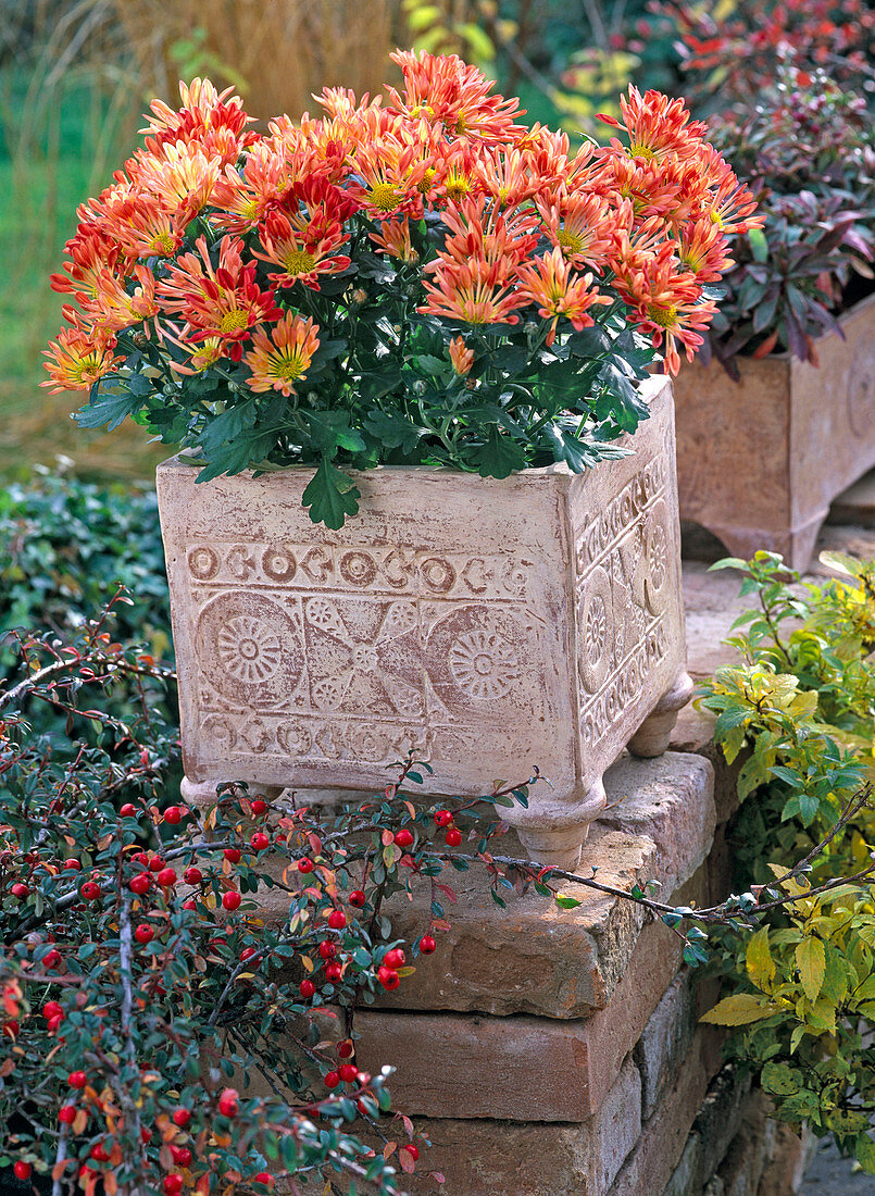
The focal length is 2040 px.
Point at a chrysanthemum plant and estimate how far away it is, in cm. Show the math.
Pixel: (391, 282)
Opposite edges: (66, 310), (754, 224)
Size in pixels = √((754 − 66)² + (310 − 224)²) = 693 px
True size ≈ 36.6 cm
Depth = focal length × true size ÷ size in pixels = 2040 × 36.6 ÷ 693 = 107.7 cm
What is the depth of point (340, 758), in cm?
116.6
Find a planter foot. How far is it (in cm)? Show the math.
Pixel: (564, 835)
Opposite edges: (534, 860), (605, 797)
Size in pixels = √((605 − 534)² + (860 − 797)²) = 95 px
True size ≈ 5.4 cm
Depth = focal length × true size ÷ size in pixels = 2040 × 5.4 ÷ 95 = 116.0 cm
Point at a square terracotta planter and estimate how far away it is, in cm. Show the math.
Pixel: (434, 630)
Opposite edges: (176, 636), (682, 619)
Size in pixels = √((682 − 176)² + (636 − 619)²) = 506 px
True size ≈ 28.3 cm
Depth = focal length × true size ÷ size in pixels = 2040 × 28.3 ÷ 506 = 114.1 cm
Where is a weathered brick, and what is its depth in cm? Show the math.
Pixel: (666, 1039)
Opposite edges: (645, 1116), (686, 972)
Size in pixels = √((686 − 645)² + (1116 − 972)²) = 150 px
True size ≈ 9.6 cm
Depth = focal length × true size ÷ size in pixels = 2040 × 9.6 ÷ 150 = 130.6 cm
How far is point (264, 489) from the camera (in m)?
1.128
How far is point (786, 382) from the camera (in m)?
1.614
